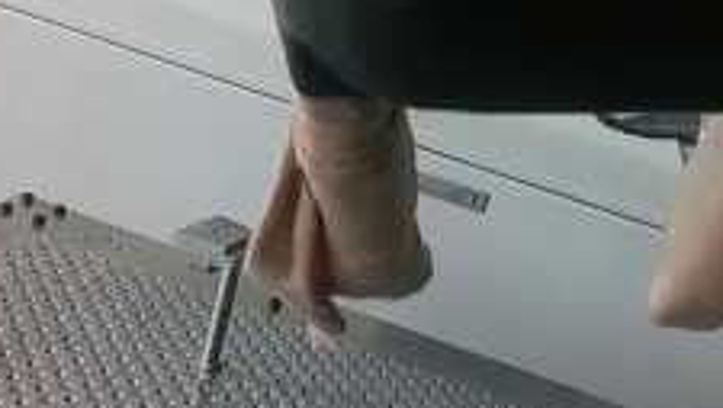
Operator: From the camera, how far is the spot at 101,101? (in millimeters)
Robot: 1361
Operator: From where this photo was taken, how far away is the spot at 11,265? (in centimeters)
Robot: 78.1
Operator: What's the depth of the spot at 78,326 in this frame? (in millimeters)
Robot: 724
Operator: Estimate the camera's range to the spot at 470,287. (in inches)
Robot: 50.7
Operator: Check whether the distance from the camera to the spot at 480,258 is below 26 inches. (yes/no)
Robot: no
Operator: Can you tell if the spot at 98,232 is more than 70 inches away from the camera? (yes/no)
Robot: no
